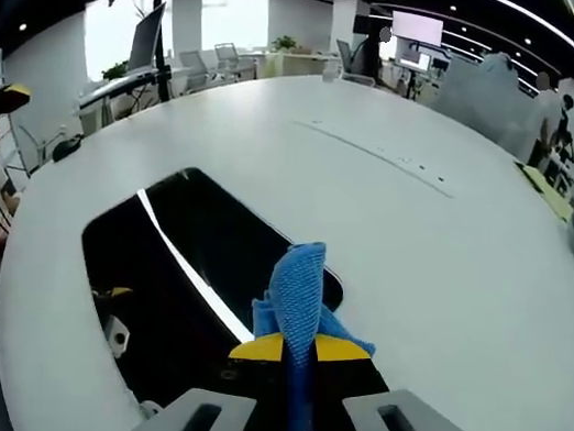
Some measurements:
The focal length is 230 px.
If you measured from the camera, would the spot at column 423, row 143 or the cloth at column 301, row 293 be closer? The cloth at column 301, row 293
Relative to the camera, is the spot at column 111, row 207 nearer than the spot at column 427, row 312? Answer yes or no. No
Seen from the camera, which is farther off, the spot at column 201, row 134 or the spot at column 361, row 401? The spot at column 201, row 134
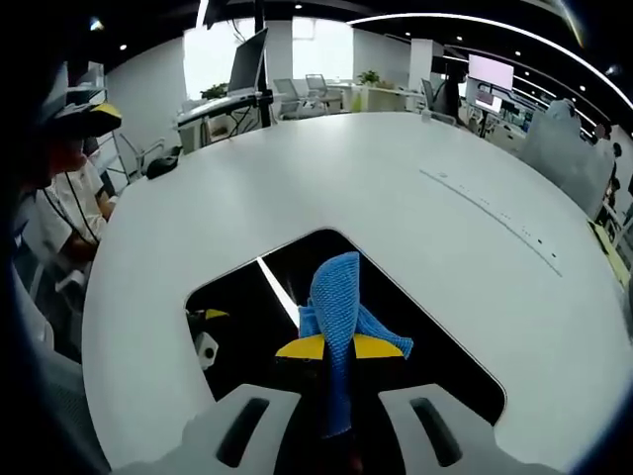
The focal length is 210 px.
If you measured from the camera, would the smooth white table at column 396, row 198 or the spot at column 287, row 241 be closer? The spot at column 287, row 241
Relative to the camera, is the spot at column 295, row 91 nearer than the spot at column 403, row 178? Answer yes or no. No
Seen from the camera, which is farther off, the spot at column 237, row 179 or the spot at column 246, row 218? The spot at column 237, row 179
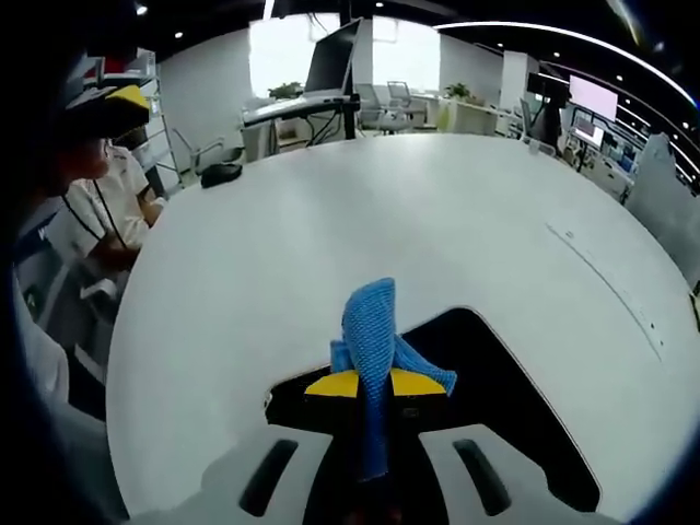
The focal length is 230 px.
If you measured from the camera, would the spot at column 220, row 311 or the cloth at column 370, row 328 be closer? The cloth at column 370, row 328
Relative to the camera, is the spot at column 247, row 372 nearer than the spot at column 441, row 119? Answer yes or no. Yes
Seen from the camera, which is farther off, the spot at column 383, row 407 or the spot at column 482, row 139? The spot at column 482, row 139
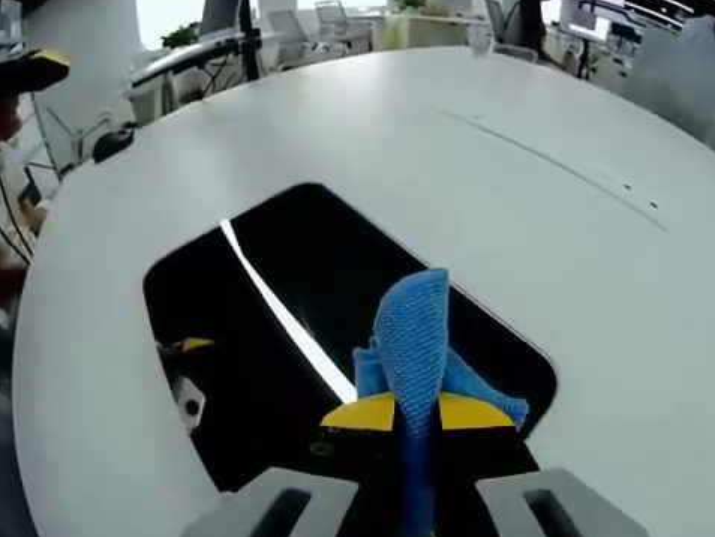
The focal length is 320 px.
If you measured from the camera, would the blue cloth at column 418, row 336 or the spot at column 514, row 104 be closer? The blue cloth at column 418, row 336
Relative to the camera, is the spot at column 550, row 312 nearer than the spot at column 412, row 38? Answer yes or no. Yes
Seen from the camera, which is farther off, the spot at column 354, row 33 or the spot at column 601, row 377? The spot at column 354, row 33
